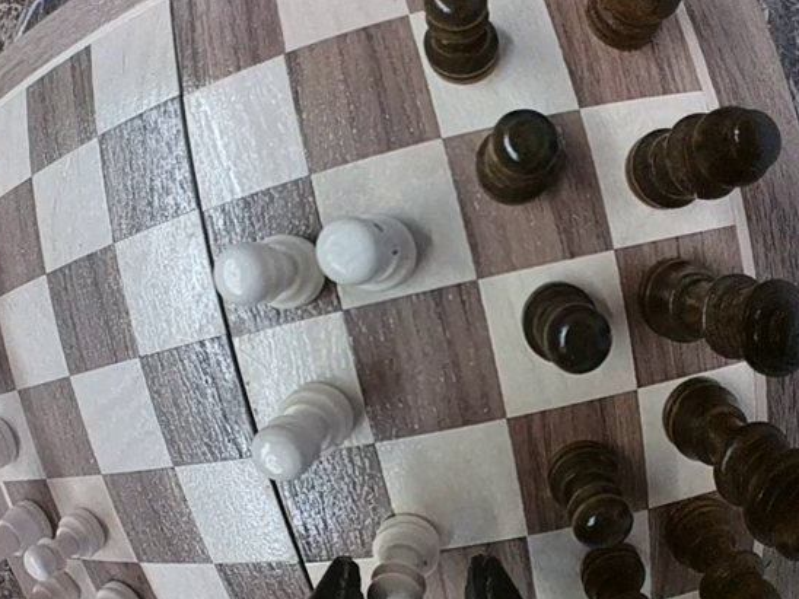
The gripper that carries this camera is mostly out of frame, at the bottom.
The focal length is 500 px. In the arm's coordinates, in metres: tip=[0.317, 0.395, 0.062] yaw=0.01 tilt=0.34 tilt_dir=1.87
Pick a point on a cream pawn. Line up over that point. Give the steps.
Cream pawn: at (400, 561)
Going straight down, the gripper lands at: (414, 578)
Gap right in the image ≈ -0.003 m
Gap up in the image ≈ 0.001 m
Image right, in the arm's axes = (cos(yaw), sin(yaw)) = (cos(0.01), sin(0.01)) = (1.000, 0.010)
Image up, in the arm's axes = (-sin(yaw), cos(yaw)) = (-0.010, 1.000)
Move = gap right × image right + gap up × image up = -0.003 × (1.000, 0.010) + 0.001 × (-0.010, 1.000) = (-0.003, 0.001) m
Target = tip + move = (0.317, 0.395) + (-0.003, 0.001) = (0.314, 0.396) m
Length of the move = √((-0.003)² + 0.001²) = 0.003 m
Lined up already (within 0.02 m)? 0.003 < 0.02, so yes
